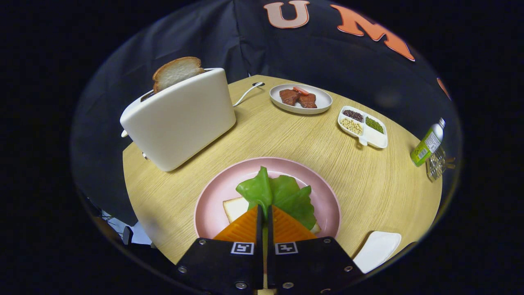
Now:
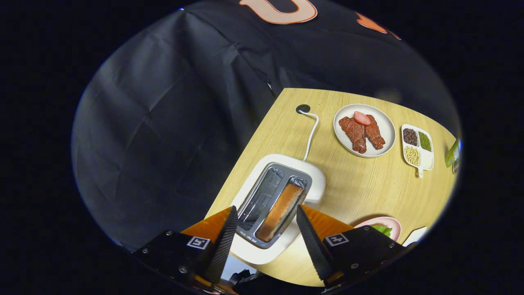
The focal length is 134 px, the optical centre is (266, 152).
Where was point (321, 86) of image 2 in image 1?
hidden
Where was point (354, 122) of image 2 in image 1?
[291, 91]
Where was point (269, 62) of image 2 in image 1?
[259, 57]
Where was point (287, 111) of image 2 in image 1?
[246, 83]
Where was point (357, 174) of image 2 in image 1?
[276, 122]
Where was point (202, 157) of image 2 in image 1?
hidden
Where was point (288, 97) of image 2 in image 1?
[254, 78]
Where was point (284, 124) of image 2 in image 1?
[236, 90]
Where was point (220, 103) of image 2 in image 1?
hidden
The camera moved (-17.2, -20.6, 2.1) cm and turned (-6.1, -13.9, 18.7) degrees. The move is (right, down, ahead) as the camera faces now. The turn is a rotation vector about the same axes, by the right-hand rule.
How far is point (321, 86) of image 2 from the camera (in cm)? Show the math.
Match in image 1: hidden, so can't triangulate
Depth by eye ≈ 66.1 cm
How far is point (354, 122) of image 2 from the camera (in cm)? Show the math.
Match in image 1: (291, 91)
Lens distortion: too large to triangulate
Depth by eye ≈ 33.1 cm
